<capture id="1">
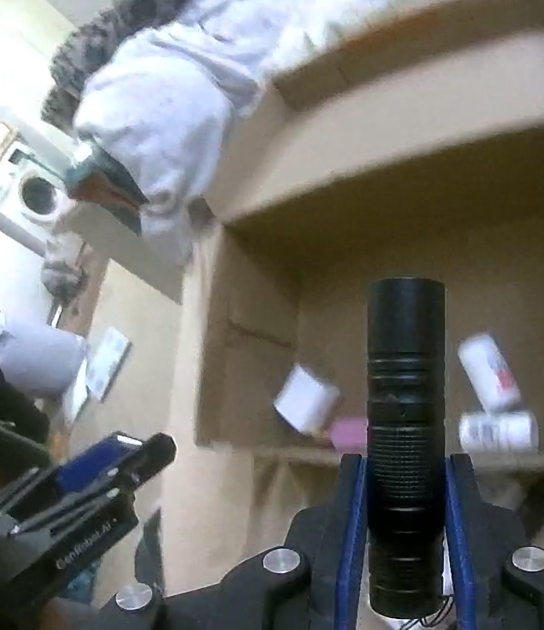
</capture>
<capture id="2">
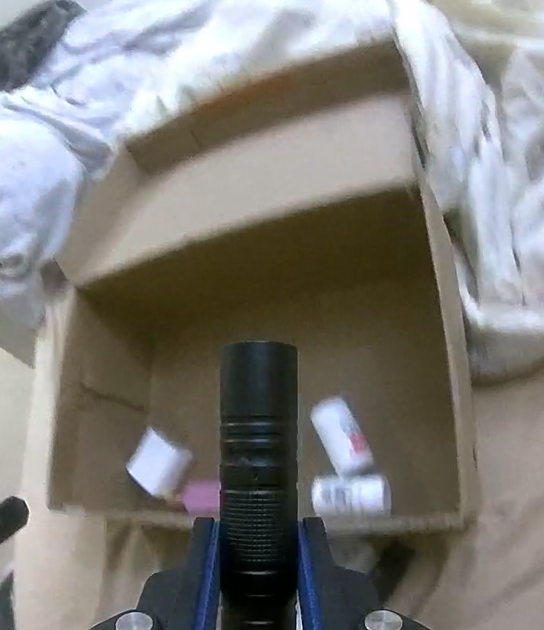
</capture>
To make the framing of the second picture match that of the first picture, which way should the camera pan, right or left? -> left
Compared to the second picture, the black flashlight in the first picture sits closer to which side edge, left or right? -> right
